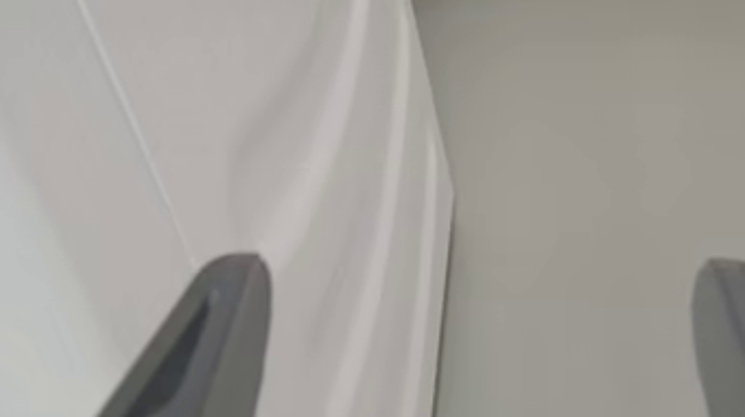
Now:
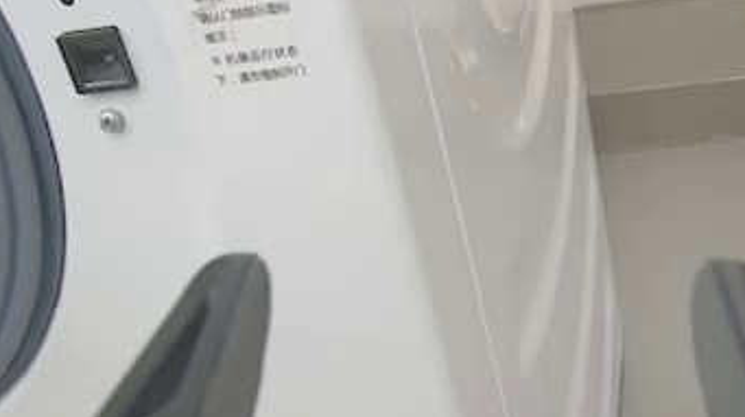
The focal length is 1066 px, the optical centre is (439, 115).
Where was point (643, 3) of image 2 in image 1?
out of view
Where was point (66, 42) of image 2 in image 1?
out of view
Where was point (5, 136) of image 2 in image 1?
out of view
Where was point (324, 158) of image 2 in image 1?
out of view
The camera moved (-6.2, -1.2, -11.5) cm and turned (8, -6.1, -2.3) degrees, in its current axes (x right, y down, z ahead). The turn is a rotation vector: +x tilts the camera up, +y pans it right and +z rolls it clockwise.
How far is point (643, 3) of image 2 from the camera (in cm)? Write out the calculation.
In image 1: out of view, so can't triangulate
Depth by eye ≈ 123.1 cm
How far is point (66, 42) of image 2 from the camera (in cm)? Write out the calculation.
In image 1: out of view, so can't triangulate
Depth by eye ≈ 34.6 cm
